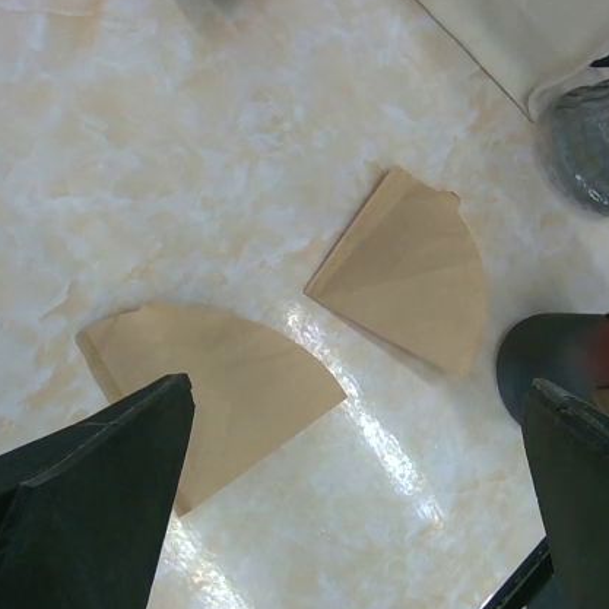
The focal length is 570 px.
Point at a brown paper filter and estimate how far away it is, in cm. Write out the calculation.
Position in the image: (262, 386)
Edges: (170, 306), (264, 457)
Span in the image = sqrt((264 - 170)**2 + (457 - 306)**2) = 178 px
Real span ~ 10.0 cm
Depth = focal length * real span / span in the image = 570 * 10.0 / 178 = 32.0 cm
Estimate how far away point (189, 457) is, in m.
0.31
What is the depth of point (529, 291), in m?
0.43
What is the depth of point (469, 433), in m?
0.39
